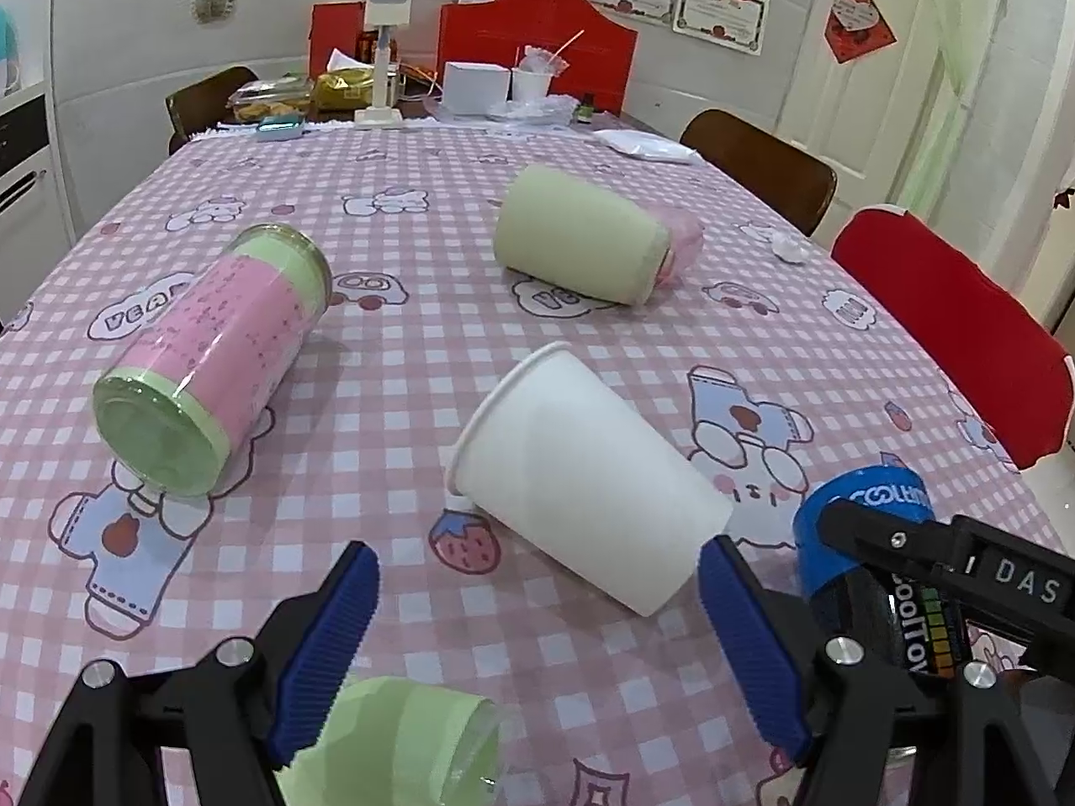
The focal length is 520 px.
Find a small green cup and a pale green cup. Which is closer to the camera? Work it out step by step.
Small green cup: pixel (406, 766), depth ≈ 8.7 cm
Pale green cup: pixel (574, 236), depth ≈ 31.1 cm
Compare the depths: 8.7 < 31.1
Closer: small green cup
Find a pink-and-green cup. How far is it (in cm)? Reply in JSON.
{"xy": [217, 354], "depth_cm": 17.1}
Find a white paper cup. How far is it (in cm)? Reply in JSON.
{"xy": [583, 480], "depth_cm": 16.4}
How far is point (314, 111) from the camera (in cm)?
68.5
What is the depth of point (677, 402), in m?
0.287
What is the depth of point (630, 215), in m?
0.308
